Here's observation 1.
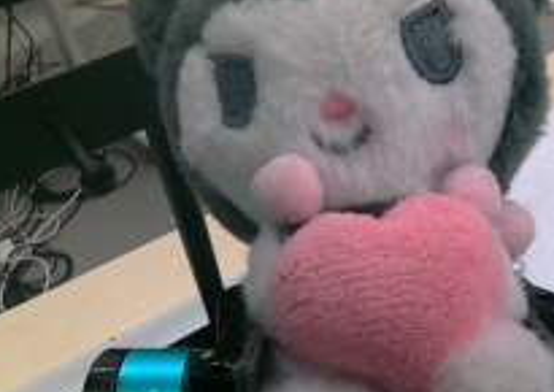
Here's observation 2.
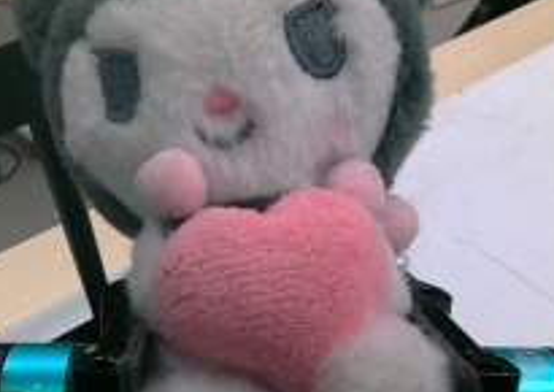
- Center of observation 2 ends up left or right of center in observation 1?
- Right.
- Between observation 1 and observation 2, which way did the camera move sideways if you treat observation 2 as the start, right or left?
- Left.
